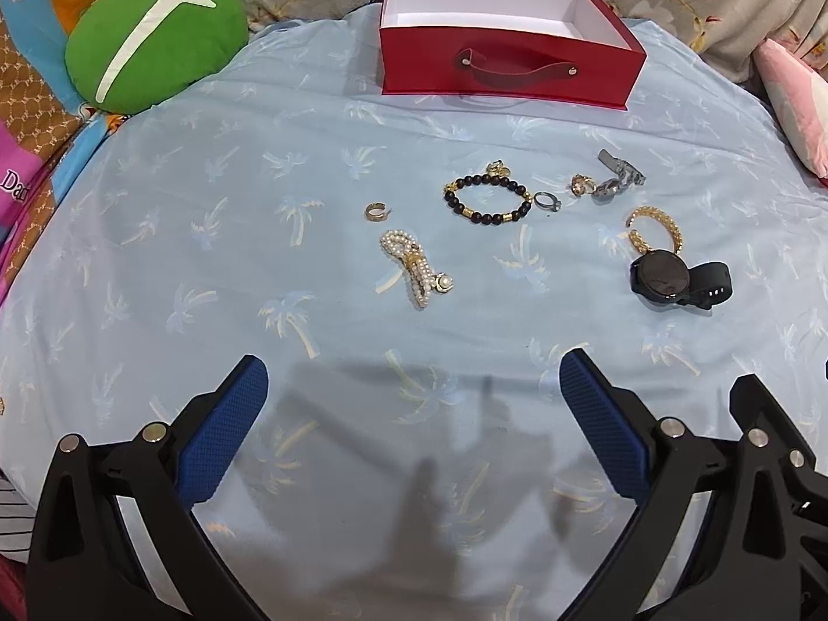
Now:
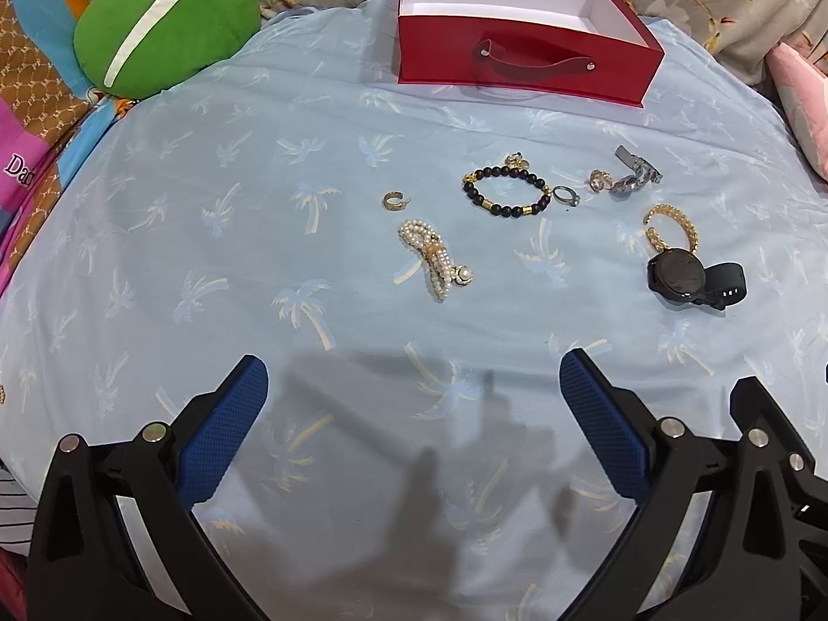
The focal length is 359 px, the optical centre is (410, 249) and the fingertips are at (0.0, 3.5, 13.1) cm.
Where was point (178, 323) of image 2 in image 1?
[171, 334]
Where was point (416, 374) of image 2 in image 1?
[397, 380]
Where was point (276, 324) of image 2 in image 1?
[263, 333]
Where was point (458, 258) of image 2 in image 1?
[439, 267]
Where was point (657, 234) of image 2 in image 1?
[640, 236]
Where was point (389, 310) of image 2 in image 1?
[371, 319]
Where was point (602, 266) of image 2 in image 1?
[583, 269]
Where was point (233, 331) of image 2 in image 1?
[223, 340]
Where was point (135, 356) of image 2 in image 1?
[130, 366]
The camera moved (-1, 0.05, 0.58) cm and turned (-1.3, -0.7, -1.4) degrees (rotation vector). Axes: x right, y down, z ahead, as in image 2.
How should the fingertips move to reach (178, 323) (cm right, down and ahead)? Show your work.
Same point in image 1: (171, 334)
Lens distortion: too large to triangulate
Depth ≈ 21.6 cm
Right of the camera ≈ -16.7 cm
Down from the camera ≈ 5.3 cm
Offset = (right, down, depth) − fingertips = (-16.7, 5.3, 21.6) − (0.0, 3.5, 13.1) = (-16.7, 1.8, 8.5) cm
Would the fingertips close on that exact spot? no
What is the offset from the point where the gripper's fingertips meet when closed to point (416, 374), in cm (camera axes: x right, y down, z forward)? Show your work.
Same point in image 1: (397, 380)
Lens distortion: small
Corrected for the turn = (397, 380) rotated by (1.3, 0.7, 1.4) degrees = (398, 370)
Parallax in x = 398 − 416 = -18 px
Pixels from centre = 398 − 410 = -12 px
Depth = (focal length × move right − pixels from centre × move ahead) ÷ parallax = (359 × (-1) − (-12) × 0.58) ÷ (-18) = (-359 − (-6.96)) ÷ (-18) = -352.04 ÷ (-18) = 19.6 cm
Right of the camera ≈ 0.3 cm
Down from the camera ≈ 7.1 cm
Offset = (right, down, depth) − fingertips = (0.3, 7.1, 19.6) − (0.0, 3.5, 13.1) = (0.3, 3.6, 6.5) cm
Would the fingertips close on that exact spot? no
